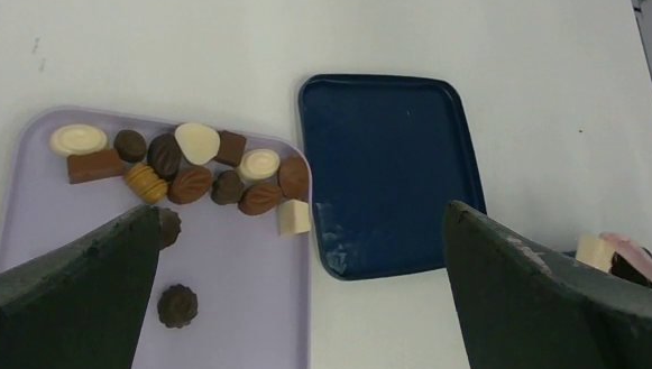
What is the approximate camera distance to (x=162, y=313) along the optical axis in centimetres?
34.1

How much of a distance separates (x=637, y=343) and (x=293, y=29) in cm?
42.3

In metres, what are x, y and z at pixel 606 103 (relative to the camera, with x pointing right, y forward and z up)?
(0.367, 0.641, 0.107)

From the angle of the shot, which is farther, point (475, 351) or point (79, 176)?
point (79, 176)

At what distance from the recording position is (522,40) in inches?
23.37

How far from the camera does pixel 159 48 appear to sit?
1.263 feet

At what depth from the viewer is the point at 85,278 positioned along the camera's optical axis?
97 mm

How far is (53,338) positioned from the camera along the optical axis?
8.6cm

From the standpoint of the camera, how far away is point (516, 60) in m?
0.58

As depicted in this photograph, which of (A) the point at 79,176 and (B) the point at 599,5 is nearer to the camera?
(A) the point at 79,176

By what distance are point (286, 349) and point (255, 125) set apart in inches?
7.18

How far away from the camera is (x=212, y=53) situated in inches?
15.96

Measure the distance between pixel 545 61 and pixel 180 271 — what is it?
0.51m

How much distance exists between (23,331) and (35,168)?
29.6cm

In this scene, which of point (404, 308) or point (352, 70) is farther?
point (352, 70)

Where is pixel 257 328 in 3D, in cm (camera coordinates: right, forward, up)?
(-5.3, 37.5, -10.9)

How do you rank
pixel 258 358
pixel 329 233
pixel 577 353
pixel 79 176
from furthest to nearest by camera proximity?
1. pixel 329 233
2. pixel 258 358
3. pixel 79 176
4. pixel 577 353

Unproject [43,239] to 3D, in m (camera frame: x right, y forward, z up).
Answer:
(-0.191, 0.321, -0.037)

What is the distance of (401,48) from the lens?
19.77 inches

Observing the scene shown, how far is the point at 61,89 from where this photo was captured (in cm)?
34.5

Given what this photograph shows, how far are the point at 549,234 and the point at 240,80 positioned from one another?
37.1 centimetres

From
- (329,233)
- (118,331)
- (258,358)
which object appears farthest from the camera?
(329,233)

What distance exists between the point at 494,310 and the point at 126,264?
0.09 meters
